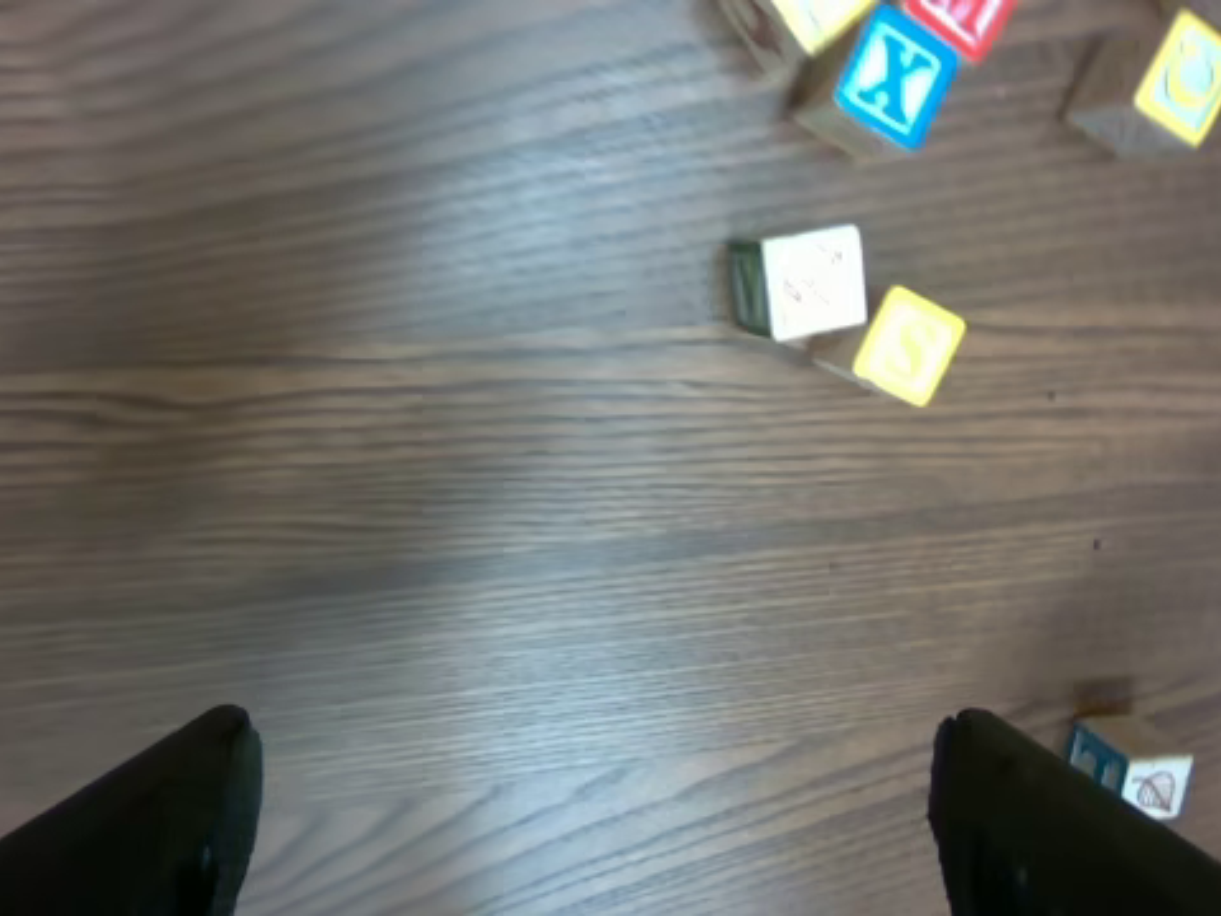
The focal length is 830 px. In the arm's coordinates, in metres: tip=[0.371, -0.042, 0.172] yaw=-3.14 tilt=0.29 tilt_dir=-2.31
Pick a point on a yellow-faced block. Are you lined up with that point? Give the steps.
Yellow-faced block: at (917, 334)
Spot straight below the gripper: (475, 430)
Gap right in the image ≈ 0.135 m
Gap up in the image ≈ 0.034 m
Image right, in the arm's axes = (cos(yaw), sin(yaw)) = (cos(-3.14), sin(-3.14)) = (-1.000, -0.002)
Image up, in the arm's axes = (-sin(yaw), cos(yaw)) = (0.002, -1.000)
Move = gap right × image right + gap up × image up = 0.135 × (-1.000, -0.002) + 0.034 × (0.002, -1.000) = (-0.135, -0.034) m
Goal = tip + move = (0.371, -0.042) + (-0.135, -0.034) = (0.236, -0.076) m
Length of the move = √((-0.135)² + (-0.034)²) = 0.139 m
Lined up (within 0.02 m)? 0.139 ≥ 0.02, so no
